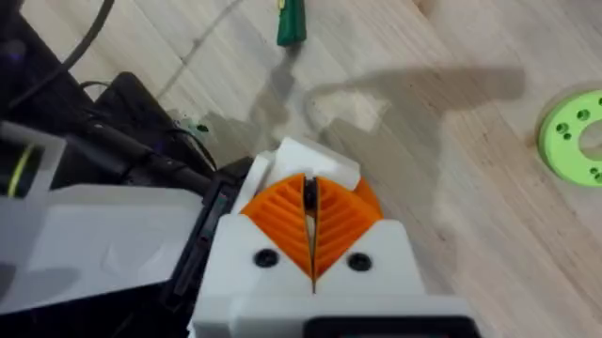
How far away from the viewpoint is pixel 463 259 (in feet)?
1.240

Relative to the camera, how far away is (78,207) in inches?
5.89

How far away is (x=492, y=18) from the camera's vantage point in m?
0.322

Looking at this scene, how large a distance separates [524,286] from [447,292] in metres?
0.079

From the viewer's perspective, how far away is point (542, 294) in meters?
0.367

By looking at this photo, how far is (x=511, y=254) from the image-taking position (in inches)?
14.38

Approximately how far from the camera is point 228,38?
382 millimetres

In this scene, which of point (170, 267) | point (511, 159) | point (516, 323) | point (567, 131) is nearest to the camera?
point (170, 267)

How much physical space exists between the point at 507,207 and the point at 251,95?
0.300 meters

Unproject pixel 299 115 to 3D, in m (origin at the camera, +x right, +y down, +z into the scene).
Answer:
(-0.006, -0.055, 0.383)

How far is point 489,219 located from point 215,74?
340 mm

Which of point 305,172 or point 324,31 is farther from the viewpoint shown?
point 324,31

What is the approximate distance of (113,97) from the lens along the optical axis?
1.364ft

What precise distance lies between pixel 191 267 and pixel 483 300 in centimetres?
33.2

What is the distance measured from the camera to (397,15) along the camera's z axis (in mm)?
339

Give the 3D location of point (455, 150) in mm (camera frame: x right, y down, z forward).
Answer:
(155, -14, 355)

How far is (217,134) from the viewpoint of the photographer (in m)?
0.411

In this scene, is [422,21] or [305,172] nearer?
[305,172]

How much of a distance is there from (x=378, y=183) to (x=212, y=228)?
0.728 feet

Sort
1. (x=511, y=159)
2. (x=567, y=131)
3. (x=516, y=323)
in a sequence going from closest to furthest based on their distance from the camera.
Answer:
(x=567, y=131) → (x=511, y=159) → (x=516, y=323)

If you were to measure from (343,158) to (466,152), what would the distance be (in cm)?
19.6

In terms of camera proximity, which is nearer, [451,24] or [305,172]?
[305,172]

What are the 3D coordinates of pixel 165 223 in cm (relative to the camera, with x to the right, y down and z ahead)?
(-7.7, 3.3, 18.8)
